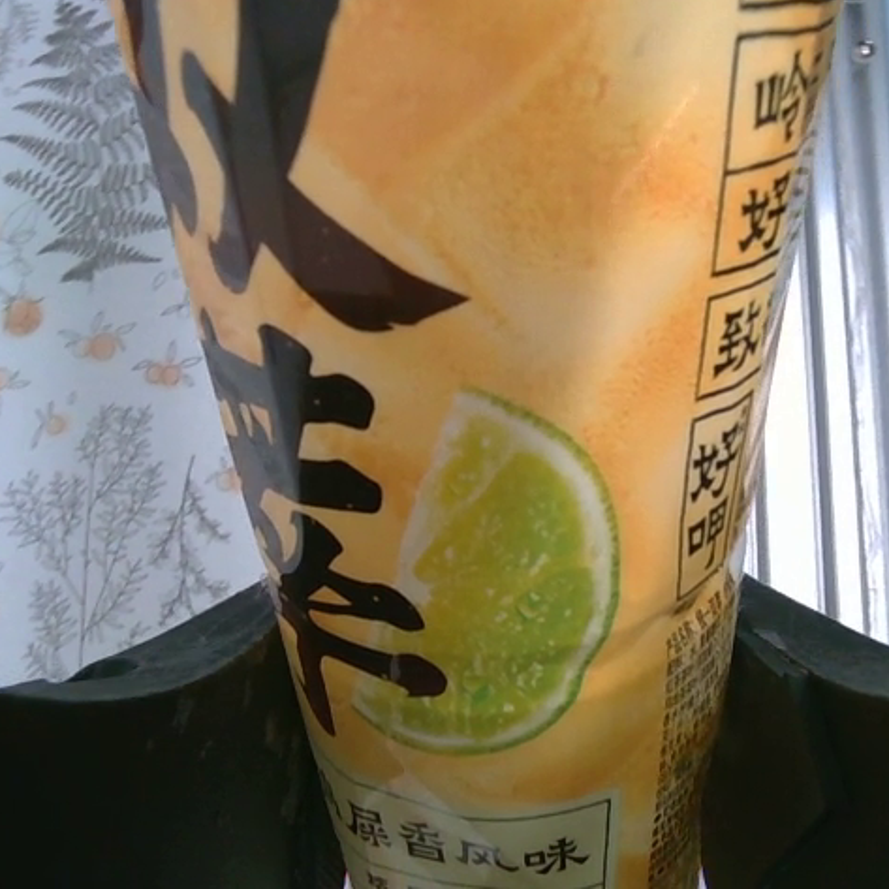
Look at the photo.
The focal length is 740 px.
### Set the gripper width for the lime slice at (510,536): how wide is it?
approx. 0.021 metres

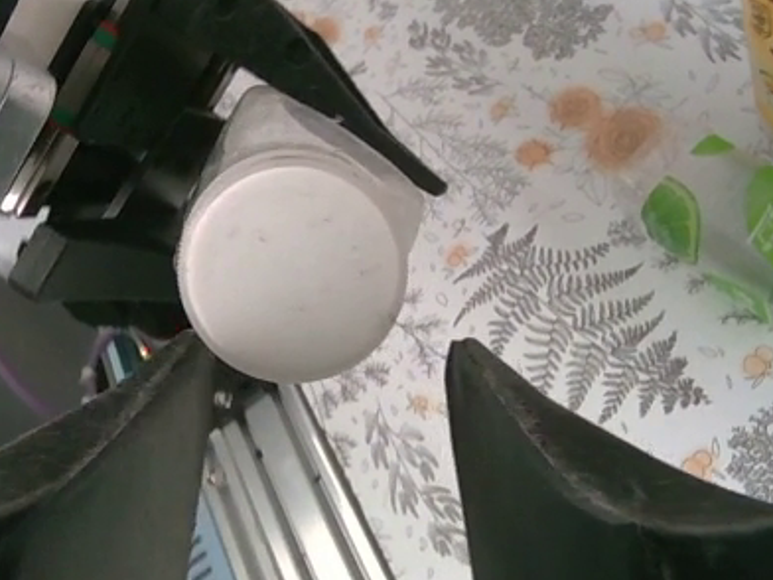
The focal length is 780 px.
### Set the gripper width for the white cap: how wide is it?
approx. 0.038 metres

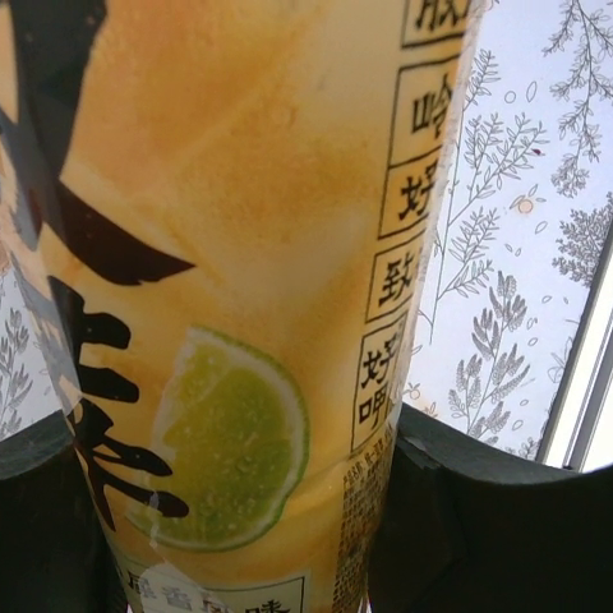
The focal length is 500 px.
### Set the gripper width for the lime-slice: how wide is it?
approx. 0.022 metres

